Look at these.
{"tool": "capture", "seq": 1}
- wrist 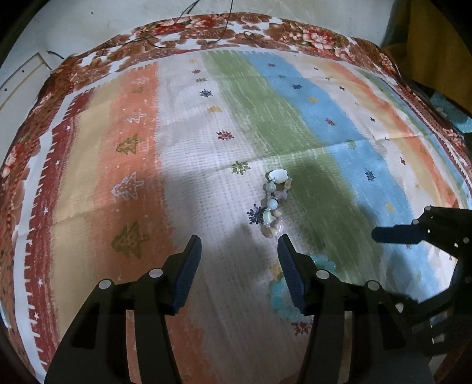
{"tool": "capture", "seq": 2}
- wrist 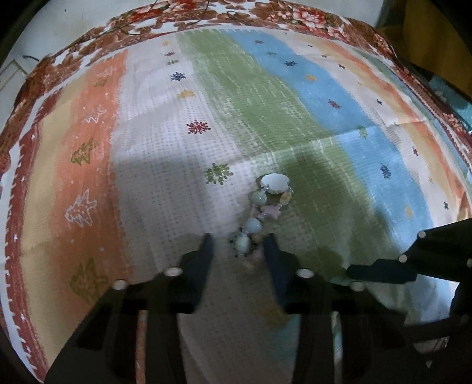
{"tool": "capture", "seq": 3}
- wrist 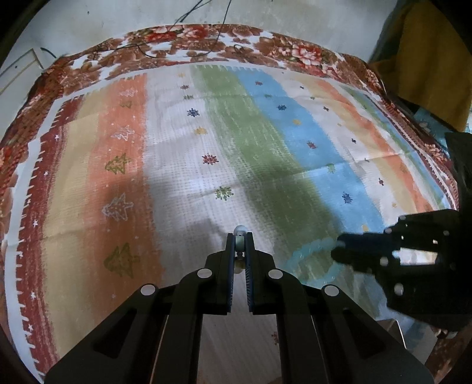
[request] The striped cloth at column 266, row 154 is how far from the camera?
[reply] Roughly 272 millimeters.
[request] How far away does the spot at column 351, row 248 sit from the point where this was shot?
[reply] Roughly 122 millimeters.
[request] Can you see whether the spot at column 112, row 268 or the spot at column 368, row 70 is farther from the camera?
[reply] The spot at column 368, row 70.
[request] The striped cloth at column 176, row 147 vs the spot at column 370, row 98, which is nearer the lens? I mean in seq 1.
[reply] The striped cloth at column 176, row 147.
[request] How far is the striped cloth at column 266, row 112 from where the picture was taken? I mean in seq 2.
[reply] Roughly 182 millimeters.
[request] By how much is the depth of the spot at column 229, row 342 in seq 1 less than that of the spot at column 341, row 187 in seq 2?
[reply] 35 millimeters.
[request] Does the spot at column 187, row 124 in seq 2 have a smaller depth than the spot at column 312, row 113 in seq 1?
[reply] Yes.
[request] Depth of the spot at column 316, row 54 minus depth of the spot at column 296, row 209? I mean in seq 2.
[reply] Roughly 156 millimeters.
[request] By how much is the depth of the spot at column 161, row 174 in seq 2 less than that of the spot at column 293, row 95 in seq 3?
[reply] 268 millimeters.
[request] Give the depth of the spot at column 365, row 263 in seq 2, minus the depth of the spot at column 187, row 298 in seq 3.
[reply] 59 millimeters.
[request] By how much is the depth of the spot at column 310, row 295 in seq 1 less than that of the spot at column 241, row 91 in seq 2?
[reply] 128 millimeters.
